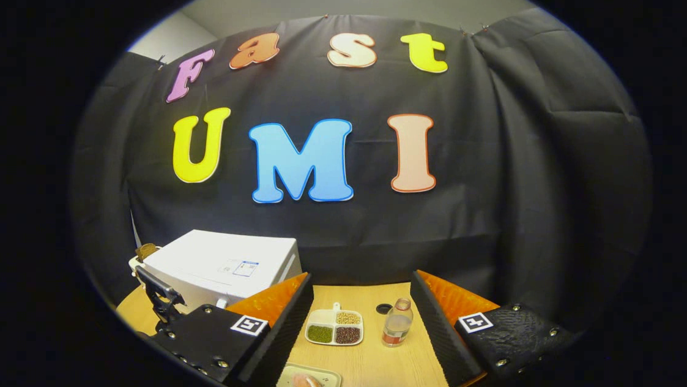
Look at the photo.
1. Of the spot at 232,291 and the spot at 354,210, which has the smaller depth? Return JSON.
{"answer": "spot at 232,291"}
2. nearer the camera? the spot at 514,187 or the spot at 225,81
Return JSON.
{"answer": "spot at 514,187"}
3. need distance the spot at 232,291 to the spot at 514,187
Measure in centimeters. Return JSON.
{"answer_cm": 83.6}
